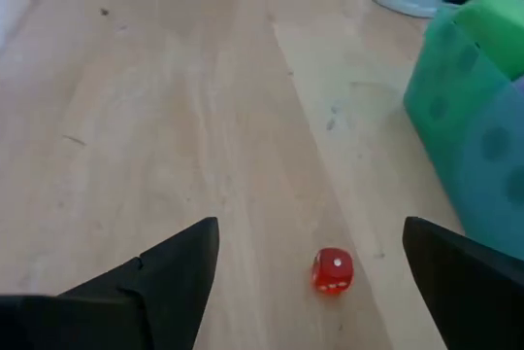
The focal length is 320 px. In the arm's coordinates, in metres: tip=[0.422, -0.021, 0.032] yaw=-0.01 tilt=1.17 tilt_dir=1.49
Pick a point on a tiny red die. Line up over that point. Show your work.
Tiny red die: at (333, 270)
Going straight down, the gripper lands at: (291, 279)
Error right in the picture ≈ 0.015 m
Error up in the picture ≈ 0.000 m
Picture right, in the arm's axes = (cos(yaw), sin(yaw)) = (cos(-0.01), sin(-0.01)) = (1.000, -0.010)
Picture up, in the arm's axes = (-sin(yaw), cos(yaw)) = (0.010, 1.000)
Move = error right * picture right + error up * picture up = 0.015 * (1.000, -0.010) + 0.000 * (0.010, 1.000) = (0.015, 0.000) m
Goal = tip + move = (0.422, -0.021) + (0.015, 0.000) = (0.437, -0.021) m
Length of the move = sqrt(0.015^2 + 0.000^2) = 0.015 m
Already lined up (within 0.02 m)? 0.015 < 0.02, so yes
